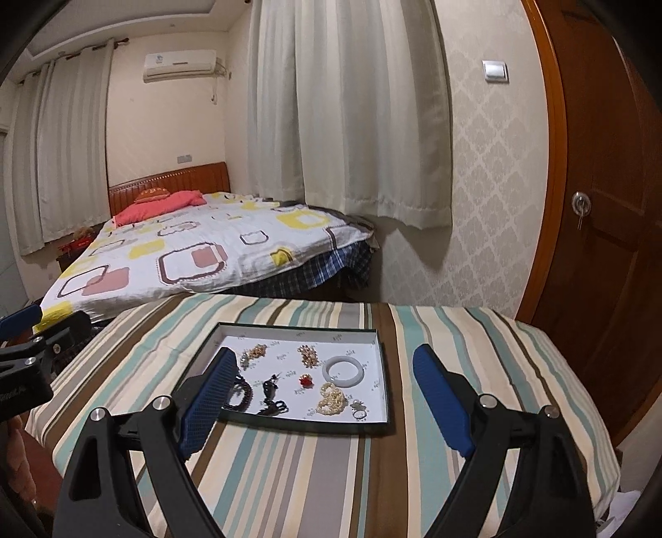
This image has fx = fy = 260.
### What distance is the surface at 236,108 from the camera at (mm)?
about 2026 mm

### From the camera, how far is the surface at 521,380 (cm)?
about 34.7 cm

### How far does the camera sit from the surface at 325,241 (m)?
about 1.035 m

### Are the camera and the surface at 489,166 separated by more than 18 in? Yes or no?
yes

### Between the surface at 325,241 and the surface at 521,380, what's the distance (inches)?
about 33.8 in

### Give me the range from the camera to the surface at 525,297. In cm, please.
about 66.5 cm

